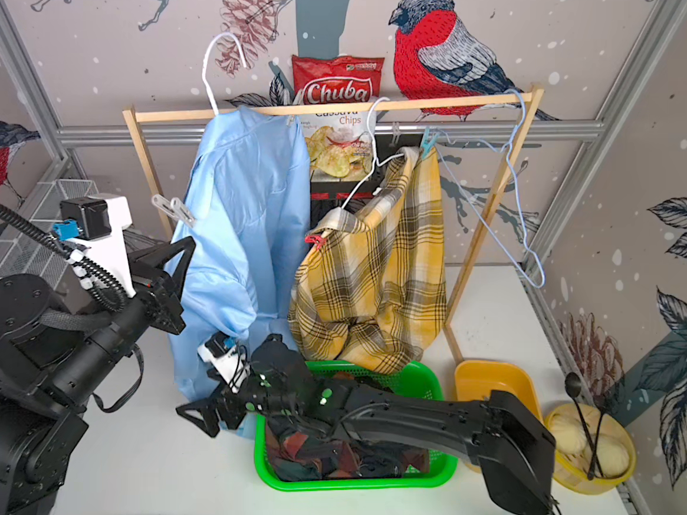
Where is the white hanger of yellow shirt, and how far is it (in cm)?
(352, 195), 70.3 cm
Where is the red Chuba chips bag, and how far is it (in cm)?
(339, 79), 85.6 cm
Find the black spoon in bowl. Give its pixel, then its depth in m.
(573, 387), 0.899 m
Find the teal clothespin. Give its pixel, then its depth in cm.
(427, 145), 79.3 cm
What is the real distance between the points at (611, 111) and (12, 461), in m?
1.170
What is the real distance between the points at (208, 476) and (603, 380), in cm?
91.0
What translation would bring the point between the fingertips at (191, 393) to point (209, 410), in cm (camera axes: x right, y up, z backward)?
5.0, -0.7, 8.9
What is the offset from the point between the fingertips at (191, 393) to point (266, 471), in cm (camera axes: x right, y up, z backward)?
12.1, -15.5, -5.8
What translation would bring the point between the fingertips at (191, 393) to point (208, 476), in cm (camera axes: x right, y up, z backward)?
-0.2, -19.5, -13.4
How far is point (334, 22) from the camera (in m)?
0.825
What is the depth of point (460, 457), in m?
0.499
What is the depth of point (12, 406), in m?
0.355
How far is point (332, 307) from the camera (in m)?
0.907
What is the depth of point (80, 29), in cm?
80.5
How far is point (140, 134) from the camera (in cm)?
63.4
